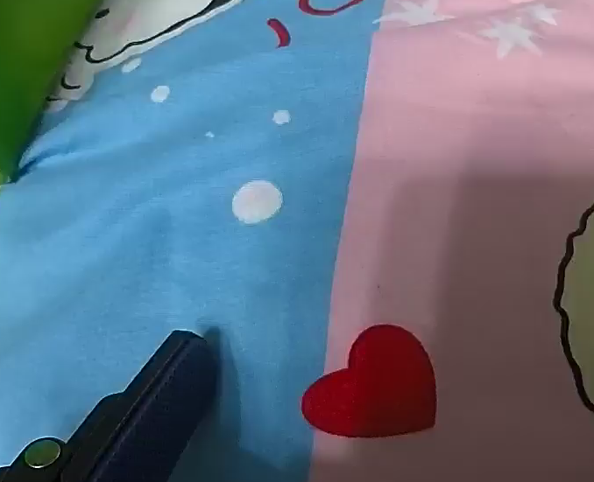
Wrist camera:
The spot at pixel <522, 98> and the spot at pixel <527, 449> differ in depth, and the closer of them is the spot at pixel <527, 449>.
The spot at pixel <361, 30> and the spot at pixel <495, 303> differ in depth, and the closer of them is the spot at pixel <495, 303>.
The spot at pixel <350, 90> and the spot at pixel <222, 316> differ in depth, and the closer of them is the spot at pixel <222, 316>.
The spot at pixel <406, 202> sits 124 millimeters from the camera.
